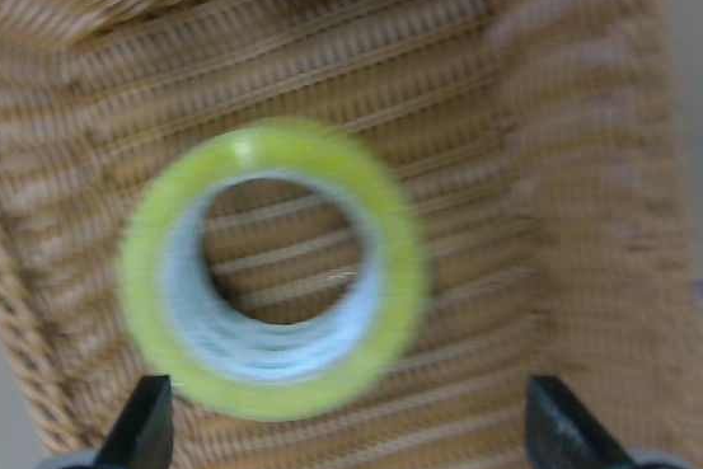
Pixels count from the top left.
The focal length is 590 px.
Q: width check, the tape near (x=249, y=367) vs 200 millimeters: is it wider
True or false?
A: false
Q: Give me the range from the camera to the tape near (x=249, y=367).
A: From the lens, the tape near (x=249, y=367) is about 24.6 centimeters away.
